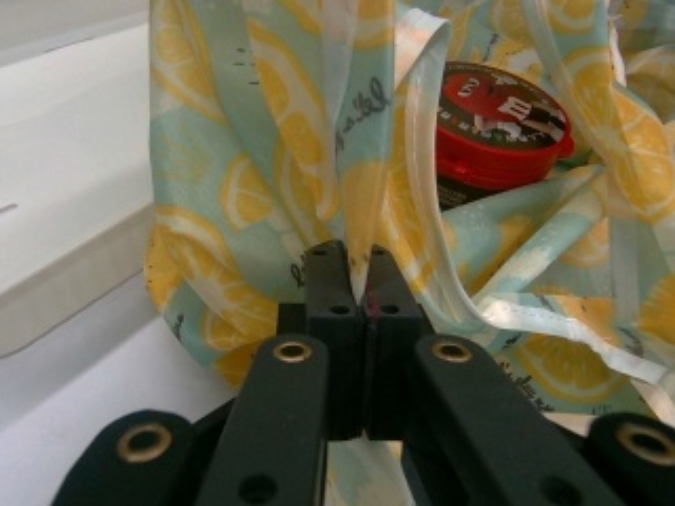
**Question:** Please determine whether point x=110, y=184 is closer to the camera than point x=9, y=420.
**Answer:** No.

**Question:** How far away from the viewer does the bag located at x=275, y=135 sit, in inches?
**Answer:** Estimated at 4.7 inches.

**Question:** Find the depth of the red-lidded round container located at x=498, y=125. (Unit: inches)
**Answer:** It's 6.6 inches away.

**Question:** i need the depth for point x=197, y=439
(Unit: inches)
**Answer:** About 2.3 inches.

